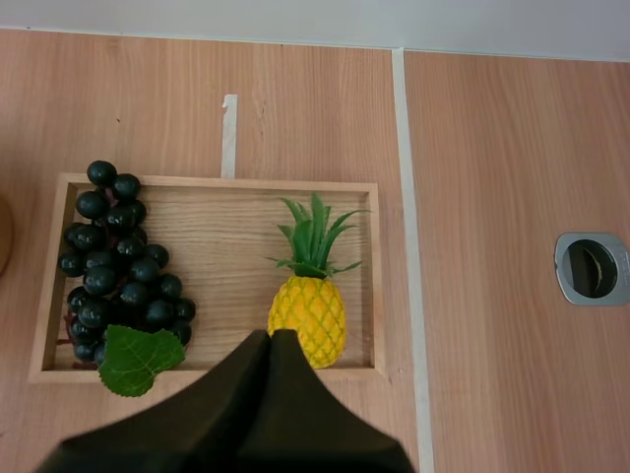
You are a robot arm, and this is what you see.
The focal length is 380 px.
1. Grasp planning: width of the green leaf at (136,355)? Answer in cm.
4.7 cm.
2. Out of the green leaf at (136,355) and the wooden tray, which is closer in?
The green leaf.
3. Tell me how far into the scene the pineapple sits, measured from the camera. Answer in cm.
26.0 cm.
